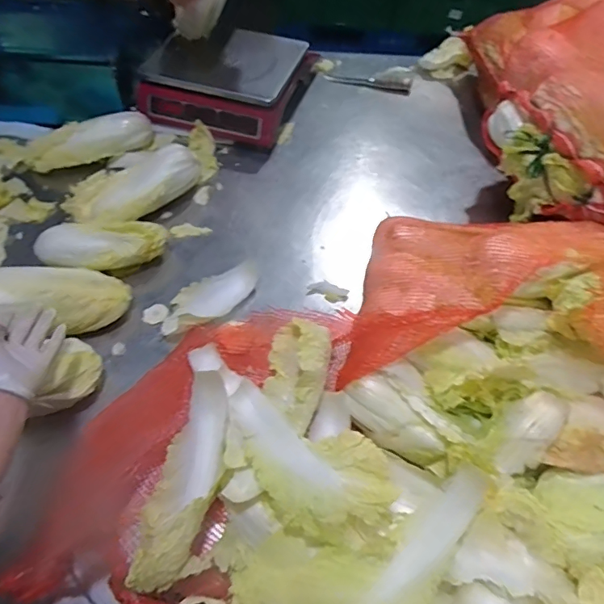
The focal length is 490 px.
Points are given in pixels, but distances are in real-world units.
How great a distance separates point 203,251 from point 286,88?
1.240 ft

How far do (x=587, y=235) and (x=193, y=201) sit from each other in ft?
2.129

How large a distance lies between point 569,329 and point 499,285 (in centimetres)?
10.3

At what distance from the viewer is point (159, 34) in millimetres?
1021

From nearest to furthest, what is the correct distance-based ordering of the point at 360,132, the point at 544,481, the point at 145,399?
the point at 544,481
the point at 145,399
the point at 360,132

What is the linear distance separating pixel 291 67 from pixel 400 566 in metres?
0.885

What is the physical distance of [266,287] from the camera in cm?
79.2

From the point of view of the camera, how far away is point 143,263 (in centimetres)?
80.9

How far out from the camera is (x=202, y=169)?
3.006ft

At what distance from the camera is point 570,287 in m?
0.593

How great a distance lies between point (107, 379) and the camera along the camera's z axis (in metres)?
0.713

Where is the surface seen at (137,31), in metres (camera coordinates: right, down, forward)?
(-0.345, -0.567, 0.997)

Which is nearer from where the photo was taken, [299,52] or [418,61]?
[299,52]

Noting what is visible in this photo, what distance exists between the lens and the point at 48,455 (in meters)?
0.652

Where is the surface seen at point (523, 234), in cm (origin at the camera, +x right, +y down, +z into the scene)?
(30.9, -9.4, 67.4)

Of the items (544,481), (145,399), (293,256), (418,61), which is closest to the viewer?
(544,481)

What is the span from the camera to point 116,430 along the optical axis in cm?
64.9

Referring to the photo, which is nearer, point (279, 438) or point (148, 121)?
point (279, 438)

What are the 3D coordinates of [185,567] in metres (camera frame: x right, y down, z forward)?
(-0.123, 0.279, 0.527)

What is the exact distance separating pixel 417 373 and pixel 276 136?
58.5cm

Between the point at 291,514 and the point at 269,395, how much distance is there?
0.153 metres

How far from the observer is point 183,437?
2.070 feet

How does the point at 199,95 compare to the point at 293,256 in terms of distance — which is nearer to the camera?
the point at 293,256
